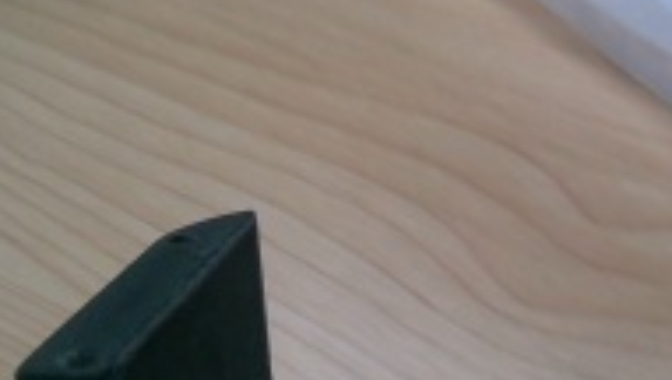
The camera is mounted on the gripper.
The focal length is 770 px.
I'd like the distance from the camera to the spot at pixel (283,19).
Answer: 23.7 centimetres
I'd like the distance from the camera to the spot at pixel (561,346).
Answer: 13.8 centimetres
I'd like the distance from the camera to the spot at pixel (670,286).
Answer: 14.0 centimetres
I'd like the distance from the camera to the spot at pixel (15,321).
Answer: 17.4 centimetres
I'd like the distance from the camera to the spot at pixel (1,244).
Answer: 19.3 centimetres
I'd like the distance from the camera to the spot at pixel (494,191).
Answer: 16.8 centimetres
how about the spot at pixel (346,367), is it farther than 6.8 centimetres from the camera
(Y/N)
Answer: Y
